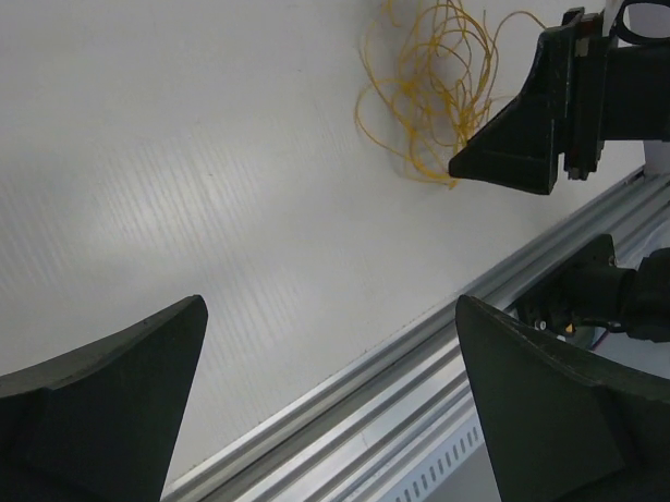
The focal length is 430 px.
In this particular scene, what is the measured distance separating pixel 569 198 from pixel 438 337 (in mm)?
259

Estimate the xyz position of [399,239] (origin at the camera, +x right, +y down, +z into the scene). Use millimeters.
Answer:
(52, -10, 364)

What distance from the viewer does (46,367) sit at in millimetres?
83

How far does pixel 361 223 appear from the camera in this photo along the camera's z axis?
342 millimetres

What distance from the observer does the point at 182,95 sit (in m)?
0.262

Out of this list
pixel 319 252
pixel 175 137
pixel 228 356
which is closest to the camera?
pixel 175 137

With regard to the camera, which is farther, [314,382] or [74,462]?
[314,382]

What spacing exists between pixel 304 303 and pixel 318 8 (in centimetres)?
21.7

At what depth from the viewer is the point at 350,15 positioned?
32.6cm

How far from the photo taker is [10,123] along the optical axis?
0.713ft

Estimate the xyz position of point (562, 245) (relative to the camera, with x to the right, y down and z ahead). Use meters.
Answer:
(0.267, -0.006, 0.506)

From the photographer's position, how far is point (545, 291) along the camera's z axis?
18.66 inches

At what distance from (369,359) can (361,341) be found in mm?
20

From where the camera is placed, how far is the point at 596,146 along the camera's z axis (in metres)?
0.257

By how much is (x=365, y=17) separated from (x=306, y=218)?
6.54 inches

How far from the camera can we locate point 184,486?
11.16 inches

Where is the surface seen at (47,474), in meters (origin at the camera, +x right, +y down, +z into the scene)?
(-0.047, 0.037, 0.068)

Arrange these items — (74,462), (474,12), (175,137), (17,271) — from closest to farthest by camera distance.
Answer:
(74,462) < (17,271) < (175,137) < (474,12)

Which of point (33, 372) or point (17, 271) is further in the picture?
point (17, 271)

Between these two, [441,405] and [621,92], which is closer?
[621,92]

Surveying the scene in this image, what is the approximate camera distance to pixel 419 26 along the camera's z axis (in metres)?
0.365

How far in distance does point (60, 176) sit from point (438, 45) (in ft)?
1.039

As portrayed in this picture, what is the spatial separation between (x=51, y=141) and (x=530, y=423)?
25.8cm
